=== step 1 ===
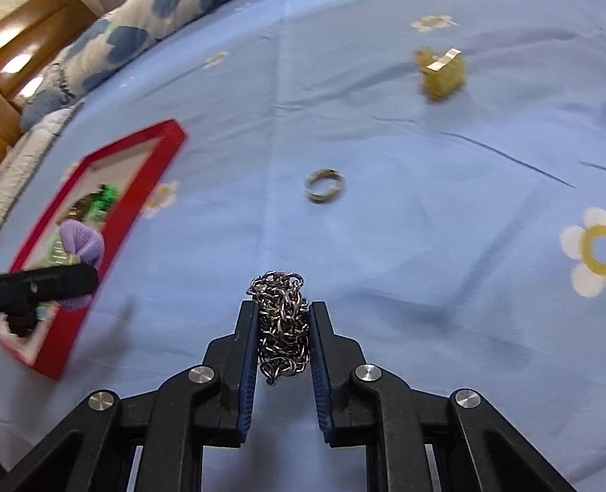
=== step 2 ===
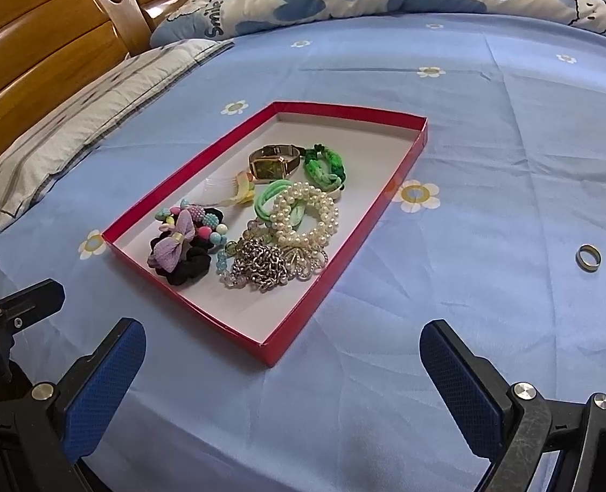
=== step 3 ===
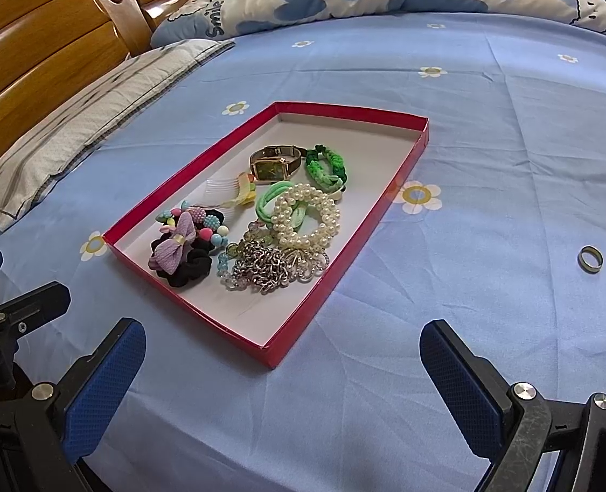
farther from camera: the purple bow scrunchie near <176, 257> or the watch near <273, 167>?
watch
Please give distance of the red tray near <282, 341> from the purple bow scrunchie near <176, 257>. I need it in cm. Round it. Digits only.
11
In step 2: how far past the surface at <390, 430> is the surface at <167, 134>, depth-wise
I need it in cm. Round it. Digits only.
32
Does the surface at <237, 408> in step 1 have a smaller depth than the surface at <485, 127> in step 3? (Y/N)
Y
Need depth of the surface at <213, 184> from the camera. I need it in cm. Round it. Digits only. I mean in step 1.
26
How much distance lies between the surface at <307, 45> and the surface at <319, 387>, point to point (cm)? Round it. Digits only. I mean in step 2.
71
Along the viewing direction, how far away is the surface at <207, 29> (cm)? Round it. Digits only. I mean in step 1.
61
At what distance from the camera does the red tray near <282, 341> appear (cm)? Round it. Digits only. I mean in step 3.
19
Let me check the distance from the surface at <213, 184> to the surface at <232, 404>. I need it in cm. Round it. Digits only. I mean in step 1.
21
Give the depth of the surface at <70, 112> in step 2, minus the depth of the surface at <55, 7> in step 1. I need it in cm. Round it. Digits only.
-40
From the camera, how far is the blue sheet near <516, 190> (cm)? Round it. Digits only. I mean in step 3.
25
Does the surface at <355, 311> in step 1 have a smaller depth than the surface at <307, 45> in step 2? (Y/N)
Y
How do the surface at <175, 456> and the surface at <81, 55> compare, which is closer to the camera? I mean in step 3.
surface at <175, 456>
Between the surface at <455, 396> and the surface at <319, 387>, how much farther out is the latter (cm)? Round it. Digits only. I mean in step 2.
9
